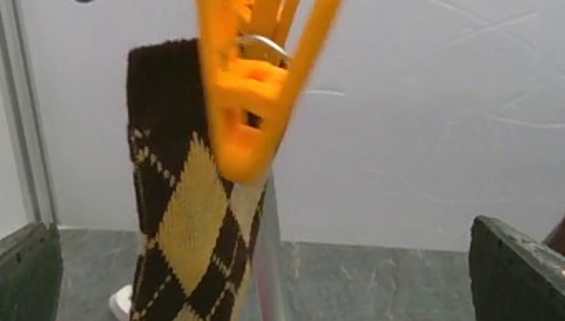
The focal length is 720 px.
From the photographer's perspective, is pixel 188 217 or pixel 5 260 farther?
pixel 188 217

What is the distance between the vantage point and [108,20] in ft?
2.611

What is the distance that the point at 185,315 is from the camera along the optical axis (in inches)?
9.25

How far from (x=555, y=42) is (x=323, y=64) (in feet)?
0.771

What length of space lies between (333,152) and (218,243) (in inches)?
22.69

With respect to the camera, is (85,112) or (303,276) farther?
(85,112)

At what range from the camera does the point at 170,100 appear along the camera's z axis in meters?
0.198

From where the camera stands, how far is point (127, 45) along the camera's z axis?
2.642 ft

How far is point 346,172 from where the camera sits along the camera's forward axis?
2.662ft

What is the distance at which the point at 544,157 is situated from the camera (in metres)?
0.763

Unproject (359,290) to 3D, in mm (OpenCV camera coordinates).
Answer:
(77, 130, 726)

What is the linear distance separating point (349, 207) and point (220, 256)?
0.598 meters

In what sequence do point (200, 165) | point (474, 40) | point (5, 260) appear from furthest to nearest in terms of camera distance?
1. point (474, 40)
2. point (200, 165)
3. point (5, 260)

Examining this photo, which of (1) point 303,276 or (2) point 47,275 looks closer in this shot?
(2) point 47,275

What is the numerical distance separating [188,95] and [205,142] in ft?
0.056

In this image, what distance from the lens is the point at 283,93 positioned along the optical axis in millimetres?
167

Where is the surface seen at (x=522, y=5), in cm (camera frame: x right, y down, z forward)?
(23.6, -15.2, 70.6)

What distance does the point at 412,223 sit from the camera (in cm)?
82.1

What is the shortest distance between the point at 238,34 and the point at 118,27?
663 mm

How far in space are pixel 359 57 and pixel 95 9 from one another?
29.8 centimetres

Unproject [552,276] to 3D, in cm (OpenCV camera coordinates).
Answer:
(4.0, 1.7, 10.7)

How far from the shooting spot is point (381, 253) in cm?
78.9

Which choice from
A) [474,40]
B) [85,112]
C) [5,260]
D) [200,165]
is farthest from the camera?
[85,112]
